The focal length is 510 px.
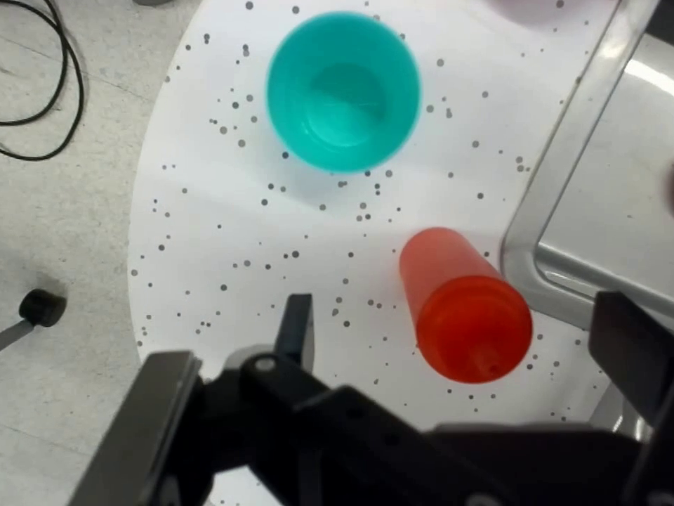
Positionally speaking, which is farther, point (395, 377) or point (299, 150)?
point (395, 377)

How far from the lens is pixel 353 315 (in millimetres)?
246

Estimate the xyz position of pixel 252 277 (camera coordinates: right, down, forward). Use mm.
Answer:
(-40, 11, 247)

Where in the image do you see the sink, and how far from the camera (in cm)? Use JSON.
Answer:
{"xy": [628, 211], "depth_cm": 28.9}

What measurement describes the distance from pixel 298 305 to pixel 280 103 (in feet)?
0.223

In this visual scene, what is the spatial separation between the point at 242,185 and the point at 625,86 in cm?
21.4

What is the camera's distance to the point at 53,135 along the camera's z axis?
2.655 ft

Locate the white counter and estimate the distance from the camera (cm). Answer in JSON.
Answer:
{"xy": [214, 225], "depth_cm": 24.3}

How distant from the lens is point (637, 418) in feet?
0.668

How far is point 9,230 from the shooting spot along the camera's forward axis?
84.9cm

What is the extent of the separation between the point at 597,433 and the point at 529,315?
0.169ft

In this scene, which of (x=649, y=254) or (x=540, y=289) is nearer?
(x=540, y=289)

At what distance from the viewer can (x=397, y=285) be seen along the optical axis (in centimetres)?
24.2

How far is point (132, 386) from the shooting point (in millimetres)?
106

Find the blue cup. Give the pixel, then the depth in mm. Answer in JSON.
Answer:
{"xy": [345, 92], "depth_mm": 221}

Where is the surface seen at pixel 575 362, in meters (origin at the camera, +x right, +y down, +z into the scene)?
(0.114, 0.052, 0.240)

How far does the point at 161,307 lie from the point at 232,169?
0.249 ft

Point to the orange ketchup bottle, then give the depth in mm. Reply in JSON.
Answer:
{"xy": [467, 310], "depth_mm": 140}

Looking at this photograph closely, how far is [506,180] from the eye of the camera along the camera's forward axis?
227 millimetres

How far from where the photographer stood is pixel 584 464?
85mm

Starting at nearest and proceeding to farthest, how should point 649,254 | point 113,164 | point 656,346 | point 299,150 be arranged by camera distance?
1. point 656,346
2. point 299,150
3. point 649,254
4. point 113,164
